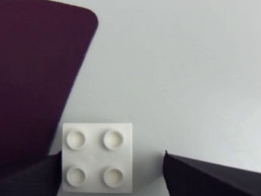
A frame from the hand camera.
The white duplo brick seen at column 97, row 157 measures 3.2 centimetres across.
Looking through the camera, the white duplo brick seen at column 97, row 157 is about 9.9 centimetres away.
